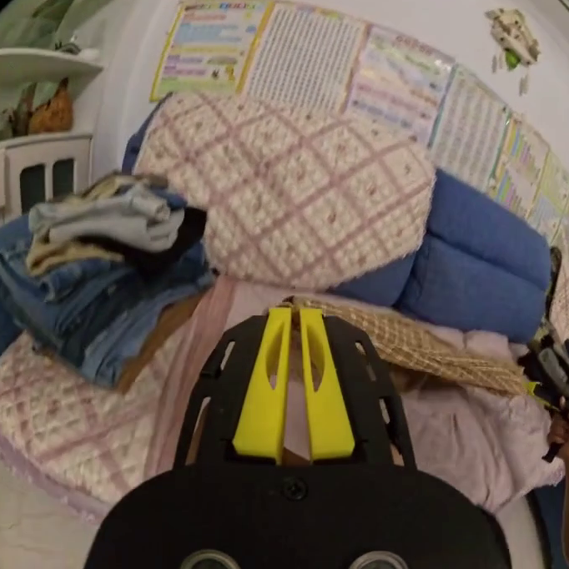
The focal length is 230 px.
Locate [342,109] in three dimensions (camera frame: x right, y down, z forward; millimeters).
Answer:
(354, -1152, 1289)

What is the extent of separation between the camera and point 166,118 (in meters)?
0.897

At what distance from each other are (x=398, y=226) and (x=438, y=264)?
33.4cm

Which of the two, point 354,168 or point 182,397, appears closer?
point 182,397

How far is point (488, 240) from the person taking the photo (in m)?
1.063

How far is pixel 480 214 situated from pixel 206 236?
57.92 inches

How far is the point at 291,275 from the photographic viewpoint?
104.1 centimetres

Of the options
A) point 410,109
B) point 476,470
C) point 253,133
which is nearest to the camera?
point 476,470

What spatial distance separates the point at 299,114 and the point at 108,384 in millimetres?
1269

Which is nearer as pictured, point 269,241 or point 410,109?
point 269,241

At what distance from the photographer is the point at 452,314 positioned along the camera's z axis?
1.114m

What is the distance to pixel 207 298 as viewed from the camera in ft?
2.941

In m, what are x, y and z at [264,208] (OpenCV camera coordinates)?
(-0.083, -0.315, 0.964)

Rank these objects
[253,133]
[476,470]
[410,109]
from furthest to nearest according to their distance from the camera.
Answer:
[410,109] → [253,133] → [476,470]

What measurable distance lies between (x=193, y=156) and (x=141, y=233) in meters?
0.622

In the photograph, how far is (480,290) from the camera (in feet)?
3.523

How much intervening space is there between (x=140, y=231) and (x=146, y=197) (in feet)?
0.312

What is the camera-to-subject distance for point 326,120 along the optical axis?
3.135 feet

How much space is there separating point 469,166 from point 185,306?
204.7cm

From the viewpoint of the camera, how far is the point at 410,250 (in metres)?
1.032

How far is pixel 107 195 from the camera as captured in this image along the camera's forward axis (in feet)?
1.550

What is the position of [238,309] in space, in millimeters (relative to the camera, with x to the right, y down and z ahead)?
(-179, 92, 902)

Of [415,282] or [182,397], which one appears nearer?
[182,397]
